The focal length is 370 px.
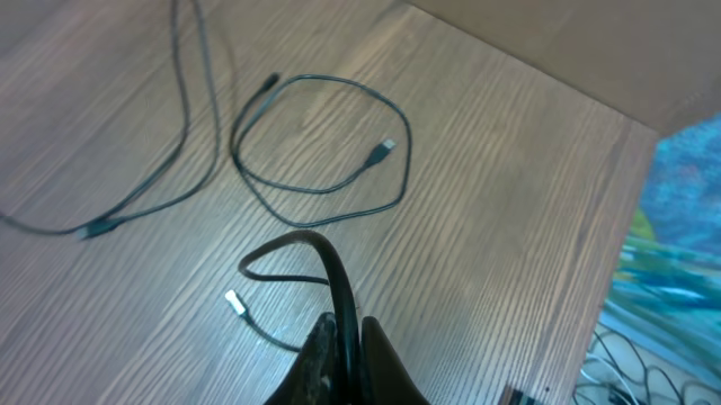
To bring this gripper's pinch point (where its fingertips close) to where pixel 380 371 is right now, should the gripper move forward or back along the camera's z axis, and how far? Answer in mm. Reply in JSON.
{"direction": "back", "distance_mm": 30}

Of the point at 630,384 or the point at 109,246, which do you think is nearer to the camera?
the point at 109,246

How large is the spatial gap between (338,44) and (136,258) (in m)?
0.38

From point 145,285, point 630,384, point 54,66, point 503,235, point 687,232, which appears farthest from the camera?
point 630,384

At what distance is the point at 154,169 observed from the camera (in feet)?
1.45

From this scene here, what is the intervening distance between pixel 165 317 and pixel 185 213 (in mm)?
117

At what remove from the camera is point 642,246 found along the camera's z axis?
0.75 metres

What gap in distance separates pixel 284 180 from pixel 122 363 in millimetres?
258

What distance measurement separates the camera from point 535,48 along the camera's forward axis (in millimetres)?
503

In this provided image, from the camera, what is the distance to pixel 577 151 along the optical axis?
1.601 ft

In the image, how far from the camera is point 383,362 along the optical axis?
6.8cm

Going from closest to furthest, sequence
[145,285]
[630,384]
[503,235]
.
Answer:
[145,285] < [503,235] < [630,384]

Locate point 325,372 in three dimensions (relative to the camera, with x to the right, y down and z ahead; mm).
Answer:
(-6, 31, 65)

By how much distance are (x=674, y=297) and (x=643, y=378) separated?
1.582ft

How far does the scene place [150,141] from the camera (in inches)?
17.78

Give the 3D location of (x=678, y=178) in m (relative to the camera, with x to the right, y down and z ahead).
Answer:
(0.500, -0.035, 0.565)

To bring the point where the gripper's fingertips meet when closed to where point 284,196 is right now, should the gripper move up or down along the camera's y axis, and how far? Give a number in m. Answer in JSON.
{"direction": "up", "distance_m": 0.040}

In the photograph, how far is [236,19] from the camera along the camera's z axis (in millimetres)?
517

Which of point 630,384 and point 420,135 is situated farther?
point 630,384

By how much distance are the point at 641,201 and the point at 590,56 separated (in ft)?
1.09

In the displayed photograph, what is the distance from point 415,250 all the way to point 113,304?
338mm

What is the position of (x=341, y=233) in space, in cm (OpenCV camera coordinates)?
(-1.9, 3.9, 43.2)

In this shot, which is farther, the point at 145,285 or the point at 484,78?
the point at 484,78

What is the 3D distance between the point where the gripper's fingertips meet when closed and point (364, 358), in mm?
25

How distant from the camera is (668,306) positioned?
88.9 centimetres

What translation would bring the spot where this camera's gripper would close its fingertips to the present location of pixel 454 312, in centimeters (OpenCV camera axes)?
(11.0, 9.2, 31.9)

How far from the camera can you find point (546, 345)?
0.41 metres
